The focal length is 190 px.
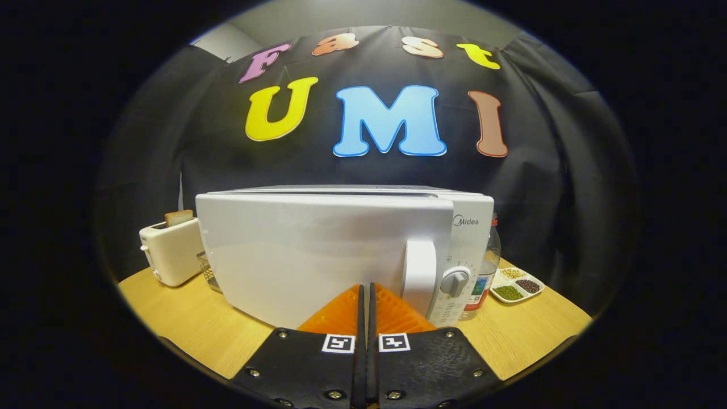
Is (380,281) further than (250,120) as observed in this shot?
No

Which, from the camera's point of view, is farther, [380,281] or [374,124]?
[374,124]

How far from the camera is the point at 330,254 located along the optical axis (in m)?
0.137

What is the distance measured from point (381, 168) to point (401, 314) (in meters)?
0.474

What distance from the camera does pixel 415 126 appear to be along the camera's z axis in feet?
1.585

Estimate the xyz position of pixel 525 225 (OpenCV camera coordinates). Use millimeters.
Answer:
(563, 58, 491)

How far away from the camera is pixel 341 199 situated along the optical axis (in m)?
0.129

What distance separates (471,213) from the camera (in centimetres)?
17.3

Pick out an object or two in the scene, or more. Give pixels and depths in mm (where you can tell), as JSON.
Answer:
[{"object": "toaster", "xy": [170, 250]}, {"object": "bread slice", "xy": [179, 217]}, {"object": "small container", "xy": [208, 272]}, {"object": "bottle", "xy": [487, 267], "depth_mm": 216}, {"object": "control knob", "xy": [454, 281], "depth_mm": 186}, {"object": "door handle", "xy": [419, 275]}]

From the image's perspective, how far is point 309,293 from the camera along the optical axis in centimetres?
15.3

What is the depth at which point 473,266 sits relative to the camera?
0.612 ft

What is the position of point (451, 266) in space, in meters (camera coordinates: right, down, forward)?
(0.092, 0.070, 0.186)

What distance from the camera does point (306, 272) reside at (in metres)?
0.146

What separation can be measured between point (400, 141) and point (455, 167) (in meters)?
0.184

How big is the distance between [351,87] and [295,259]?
625mm

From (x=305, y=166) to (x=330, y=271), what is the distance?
1.584 ft

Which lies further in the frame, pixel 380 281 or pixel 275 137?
pixel 275 137

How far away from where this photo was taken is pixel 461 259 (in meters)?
0.184
